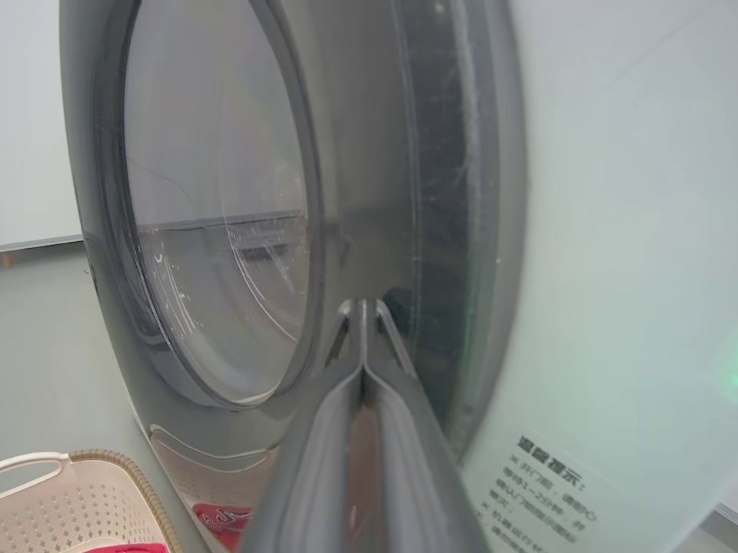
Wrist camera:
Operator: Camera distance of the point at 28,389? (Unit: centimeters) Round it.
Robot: 61cm
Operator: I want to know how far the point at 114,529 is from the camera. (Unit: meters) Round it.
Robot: 0.36m
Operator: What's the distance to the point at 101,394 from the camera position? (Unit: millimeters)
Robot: 630mm
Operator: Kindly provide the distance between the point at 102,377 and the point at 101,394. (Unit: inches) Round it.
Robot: 2in
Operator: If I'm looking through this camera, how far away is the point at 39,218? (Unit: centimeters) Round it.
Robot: 97cm
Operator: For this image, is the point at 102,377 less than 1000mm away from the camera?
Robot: yes
